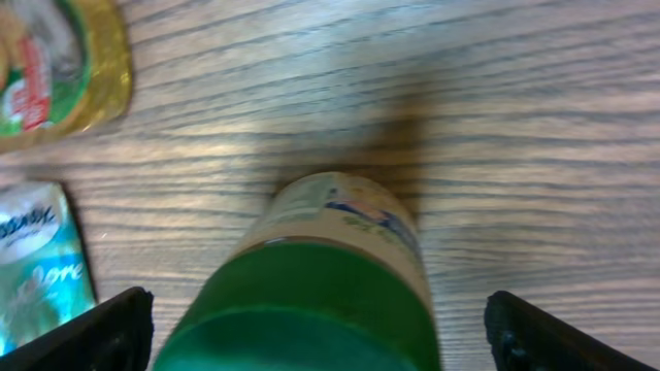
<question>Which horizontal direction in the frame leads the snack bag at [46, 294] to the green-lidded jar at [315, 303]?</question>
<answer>Right.</answer>
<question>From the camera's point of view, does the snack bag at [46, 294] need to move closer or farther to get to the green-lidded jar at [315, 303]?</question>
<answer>Closer.</answer>
